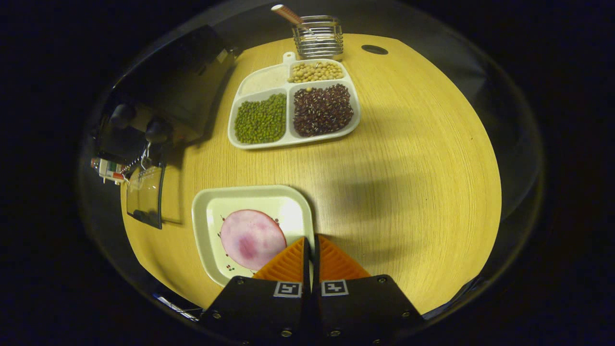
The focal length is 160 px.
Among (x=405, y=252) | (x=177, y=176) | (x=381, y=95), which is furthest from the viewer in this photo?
(x=177, y=176)

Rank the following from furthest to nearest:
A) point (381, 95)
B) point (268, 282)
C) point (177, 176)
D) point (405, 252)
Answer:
point (177, 176) → point (381, 95) → point (405, 252) → point (268, 282)

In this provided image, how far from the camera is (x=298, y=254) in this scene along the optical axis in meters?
0.11

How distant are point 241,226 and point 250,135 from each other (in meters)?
0.11

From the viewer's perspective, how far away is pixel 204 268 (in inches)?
5.23

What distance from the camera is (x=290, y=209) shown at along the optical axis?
146mm

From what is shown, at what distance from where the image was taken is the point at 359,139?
15.0cm

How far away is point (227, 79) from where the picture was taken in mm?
213

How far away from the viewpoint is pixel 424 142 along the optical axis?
13.7 centimetres

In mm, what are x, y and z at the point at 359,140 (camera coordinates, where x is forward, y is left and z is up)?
(150, -53, 43)

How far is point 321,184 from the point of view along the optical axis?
149mm

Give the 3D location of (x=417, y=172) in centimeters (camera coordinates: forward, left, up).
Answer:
(13.3, -11.5, 0.5)

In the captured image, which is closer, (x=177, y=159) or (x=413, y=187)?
(x=413, y=187)

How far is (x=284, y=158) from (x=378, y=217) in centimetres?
11.8

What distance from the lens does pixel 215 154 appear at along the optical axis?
0.587 feet

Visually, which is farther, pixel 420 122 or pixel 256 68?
pixel 256 68

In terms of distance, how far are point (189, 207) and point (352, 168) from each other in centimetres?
23.0

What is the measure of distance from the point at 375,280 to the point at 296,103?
0.19 m

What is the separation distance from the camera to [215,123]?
0.626 feet

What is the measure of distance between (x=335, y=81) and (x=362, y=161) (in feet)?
0.37

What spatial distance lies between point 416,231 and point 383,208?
5.2cm

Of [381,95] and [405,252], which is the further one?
[381,95]

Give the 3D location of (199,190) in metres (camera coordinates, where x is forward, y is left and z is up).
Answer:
(0.175, 0.152, -0.022)
